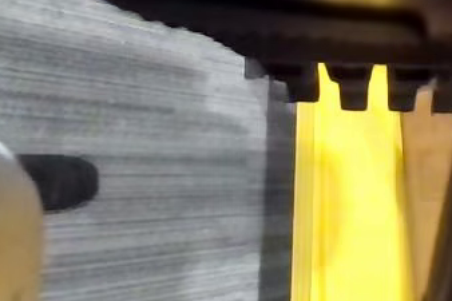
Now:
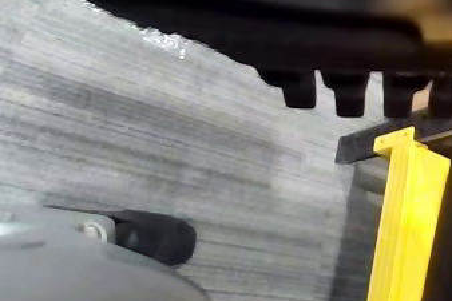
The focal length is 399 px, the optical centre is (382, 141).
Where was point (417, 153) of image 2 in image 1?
hidden
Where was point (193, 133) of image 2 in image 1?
[63, 61]
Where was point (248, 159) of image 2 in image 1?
[138, 84]
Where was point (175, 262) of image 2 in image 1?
[78, 199]
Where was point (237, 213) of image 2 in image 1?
[140, 141]
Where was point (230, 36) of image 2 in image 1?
on the gripper
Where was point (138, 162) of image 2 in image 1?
[4, 102]
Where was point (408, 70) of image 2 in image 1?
on the gripper
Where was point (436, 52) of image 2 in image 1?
on the gripper
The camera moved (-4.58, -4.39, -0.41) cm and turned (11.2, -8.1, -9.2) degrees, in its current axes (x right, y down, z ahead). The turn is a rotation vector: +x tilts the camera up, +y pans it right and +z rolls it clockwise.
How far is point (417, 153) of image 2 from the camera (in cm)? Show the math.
Match in image 1: hidden, so can't triangulate
Depth ≈ 58.6 cm
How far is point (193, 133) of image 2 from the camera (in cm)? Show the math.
Match in image 1: (63, 61)
Lens distortion: small
With the camera's turn undone = (63, 61) rotated by (-11.2, 8.1, 9.2) degrees = (162, 104)
Shift in x = 162 − 193 = -31 px
Pixels from centre = 162 − 382 = -220 px
Depth = (focal length × move right − pixels from centre × move ahead) ÷ shift = (399 × (-4.58) − (-220) × (-0.41)) ÷ (-31) = (-1827.42 − 90.2) ÷ (-31) = -1917.62 ÷ (-31) = 61.9 cm
